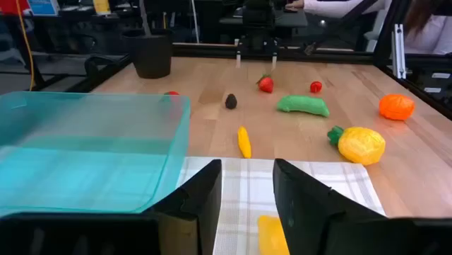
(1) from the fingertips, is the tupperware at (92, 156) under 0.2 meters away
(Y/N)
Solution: N
